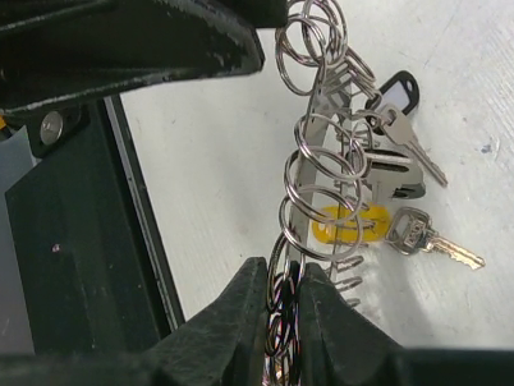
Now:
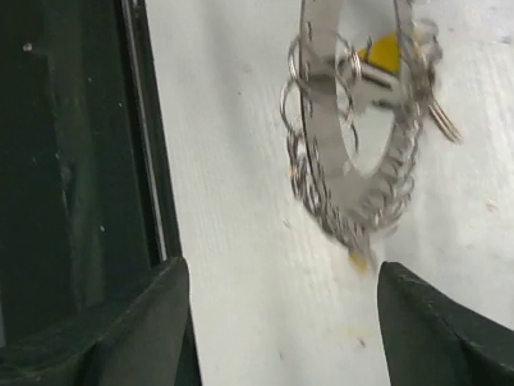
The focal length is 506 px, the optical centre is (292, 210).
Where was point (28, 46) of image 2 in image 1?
[56, 247]
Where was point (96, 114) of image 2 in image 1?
[120, 299]
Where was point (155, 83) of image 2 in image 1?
[166, 259]
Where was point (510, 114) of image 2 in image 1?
[512, 225]
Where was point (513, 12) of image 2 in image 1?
[485, 118]
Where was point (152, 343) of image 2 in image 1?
on the gripper
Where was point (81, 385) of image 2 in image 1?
on the gripper
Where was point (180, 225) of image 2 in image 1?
out of view
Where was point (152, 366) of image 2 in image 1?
on the gripper
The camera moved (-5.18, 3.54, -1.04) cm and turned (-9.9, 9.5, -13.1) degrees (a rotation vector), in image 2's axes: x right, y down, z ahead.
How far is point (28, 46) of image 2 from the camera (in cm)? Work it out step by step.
Match in image 1: (56, 247)
Lens distortion: small
Without the rotation = (56, 247) rotated by (9.9, -9.5, 13.1) degrees = (-51, 88)
Shift in x = -51 − 28 = -79 px
Pixels from centre = -51 − 292 = -343 px
Depth = (focal length × move right − pixels from centre × move ahead) ÷ shift = (506 × (-5.18) − (-343) × (-1.04)) ÷ (-79) = (-2621.08 − 356.72) ÷ (-79) = -2977.8 ÷ (-79) = 37.7 cm
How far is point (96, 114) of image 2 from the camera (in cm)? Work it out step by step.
Match in image 1: (120, 299)
Lens distortion: small
Without the rotation = (120, 299) rotated by (9.9, -9.5, 13.1) degrees = (15, 161)
Shift in x = 15 − 96 = -81 px
Pixels from centre = 15 − 292 = -277 px
Depth = (focal length × move right − pixels from centre × move ahead) ÷ shift = (506 × (-5.18) − (-277) × (-1.04)) ÷ (-81) = (-2621.08 − 288.08) ÷ (-81) = -2909.16 ÷ (-81) = 35.9 cm
